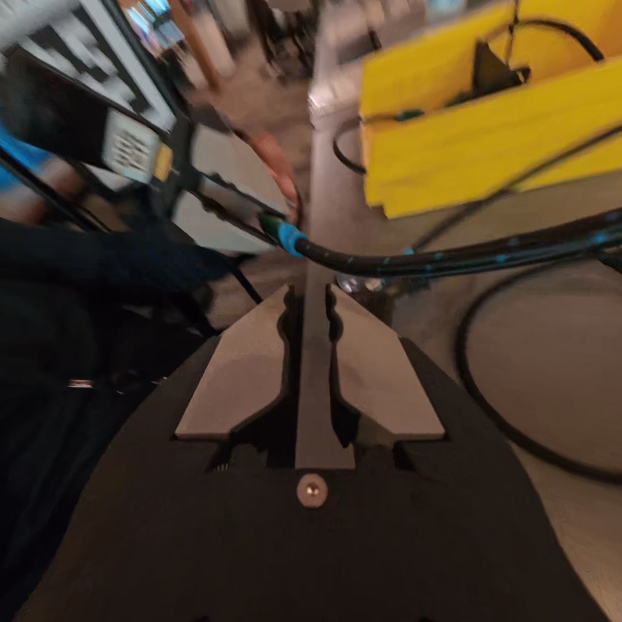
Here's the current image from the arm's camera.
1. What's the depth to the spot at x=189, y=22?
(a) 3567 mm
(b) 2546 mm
(a)
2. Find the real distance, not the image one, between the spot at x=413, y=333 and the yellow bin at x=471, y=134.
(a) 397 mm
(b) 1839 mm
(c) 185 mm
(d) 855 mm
(c)
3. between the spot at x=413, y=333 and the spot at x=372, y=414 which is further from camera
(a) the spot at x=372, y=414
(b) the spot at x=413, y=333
(b)
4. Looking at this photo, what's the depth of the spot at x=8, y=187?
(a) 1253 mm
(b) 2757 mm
(a)
